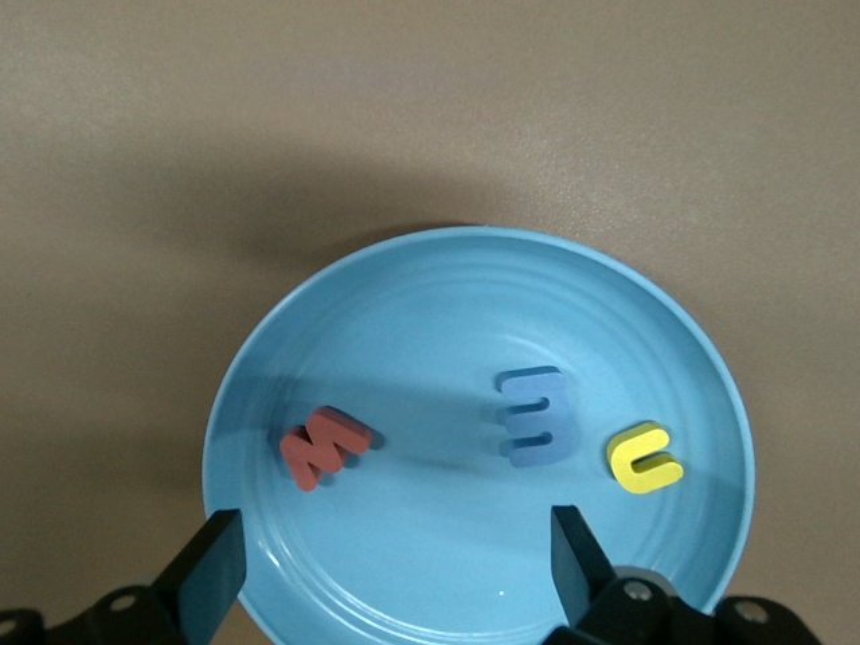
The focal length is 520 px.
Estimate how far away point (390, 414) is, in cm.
20.3
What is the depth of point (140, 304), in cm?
20.1
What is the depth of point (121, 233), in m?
0.195
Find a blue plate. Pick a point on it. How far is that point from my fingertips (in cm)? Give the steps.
Where the fingertips would meet: pixel (398, 513), depth ≈ 16.4 cm
Blue plate: pixel (269, 390), depth ≈ 19.3 cm
Forward = object depth − fingertip depth = 19.3 − 16.4 = 2.9 cm
Right of the fingertips ≈ -5.0 cm
Down from the fingertips ≈ -3.5 cm
Straight-line distance = √(forward² + right² + down²) = √(2.9² + (-5.0)² + (-3.5)²) = 6.8 cm
